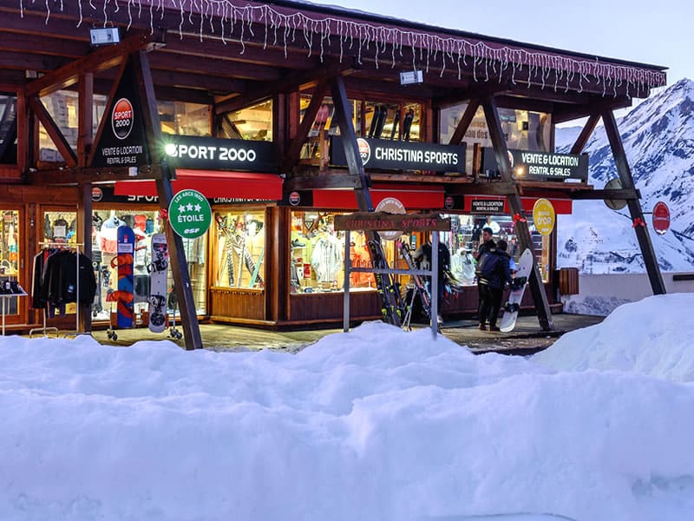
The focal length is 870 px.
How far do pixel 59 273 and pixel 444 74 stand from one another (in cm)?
717

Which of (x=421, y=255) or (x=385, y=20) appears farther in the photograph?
(x=421, y=255)

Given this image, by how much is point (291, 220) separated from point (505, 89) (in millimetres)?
4369

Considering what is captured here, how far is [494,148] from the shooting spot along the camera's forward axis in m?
15.4

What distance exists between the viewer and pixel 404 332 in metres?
7.58

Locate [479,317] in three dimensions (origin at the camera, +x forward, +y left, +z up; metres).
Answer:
(15.36, -2.33, -1.00)

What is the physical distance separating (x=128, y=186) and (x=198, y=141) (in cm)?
142

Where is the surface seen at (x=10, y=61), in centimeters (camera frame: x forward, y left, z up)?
(1275, 491, 291)

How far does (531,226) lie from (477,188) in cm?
358

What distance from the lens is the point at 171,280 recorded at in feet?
50.0

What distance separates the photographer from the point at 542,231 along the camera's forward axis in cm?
1472

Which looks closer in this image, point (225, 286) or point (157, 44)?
point (157, 44)

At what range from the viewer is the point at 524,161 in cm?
1642

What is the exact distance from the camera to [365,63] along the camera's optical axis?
14062 mm

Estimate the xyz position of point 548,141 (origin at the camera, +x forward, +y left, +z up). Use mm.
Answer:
(19078, -4409, 2588)

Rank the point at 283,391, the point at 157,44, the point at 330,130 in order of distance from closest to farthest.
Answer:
the point at 283,391, the point at 157,44, the point at 330,130

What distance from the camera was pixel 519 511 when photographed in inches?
178

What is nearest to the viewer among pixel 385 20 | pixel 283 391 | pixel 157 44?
pixel 283 391

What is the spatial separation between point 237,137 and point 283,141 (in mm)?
939

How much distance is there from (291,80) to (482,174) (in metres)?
4.36

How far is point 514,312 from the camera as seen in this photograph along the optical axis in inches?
577

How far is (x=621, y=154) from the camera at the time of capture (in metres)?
17.1

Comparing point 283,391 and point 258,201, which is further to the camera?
point 258,201
